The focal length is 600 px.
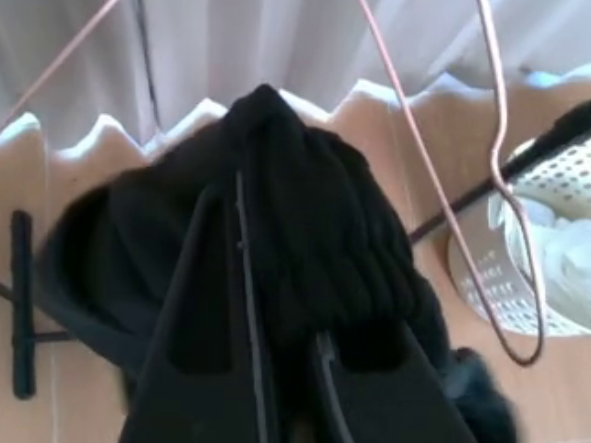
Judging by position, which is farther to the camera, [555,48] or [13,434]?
[555,48]

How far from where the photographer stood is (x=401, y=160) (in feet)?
4.86

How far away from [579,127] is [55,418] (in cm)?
108.5

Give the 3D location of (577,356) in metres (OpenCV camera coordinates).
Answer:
(0.618, 0.299, 1.415)

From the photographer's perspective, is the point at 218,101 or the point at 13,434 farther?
the point at 218,101

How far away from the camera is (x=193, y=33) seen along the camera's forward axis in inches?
42.92

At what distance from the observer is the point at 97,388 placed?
1.22m

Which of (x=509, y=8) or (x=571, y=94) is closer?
(x=509, y=8)

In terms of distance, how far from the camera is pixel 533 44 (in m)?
1.36

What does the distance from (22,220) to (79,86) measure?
0.33 meters

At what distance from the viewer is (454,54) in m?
1.37

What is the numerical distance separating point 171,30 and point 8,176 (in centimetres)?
58.3

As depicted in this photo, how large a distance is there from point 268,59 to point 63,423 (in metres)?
0.86

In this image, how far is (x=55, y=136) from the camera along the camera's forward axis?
1.27 metres

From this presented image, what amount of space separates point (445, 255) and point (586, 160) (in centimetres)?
34.5

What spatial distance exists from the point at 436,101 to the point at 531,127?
9.60 inches

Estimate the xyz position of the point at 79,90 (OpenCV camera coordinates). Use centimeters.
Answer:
(-44.8, -27.3, 119.3)

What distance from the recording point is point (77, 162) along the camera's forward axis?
4.433ft

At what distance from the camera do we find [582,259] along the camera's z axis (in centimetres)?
122.3

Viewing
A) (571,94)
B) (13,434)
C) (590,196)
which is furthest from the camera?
(571,94)

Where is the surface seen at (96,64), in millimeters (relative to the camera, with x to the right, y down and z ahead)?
(-386, -303, 1114)

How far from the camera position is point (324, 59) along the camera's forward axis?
127.3 centimetres

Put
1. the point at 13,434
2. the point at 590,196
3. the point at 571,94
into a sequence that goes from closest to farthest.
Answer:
the point at 13,434, the point at 590,196, the point at 571,94
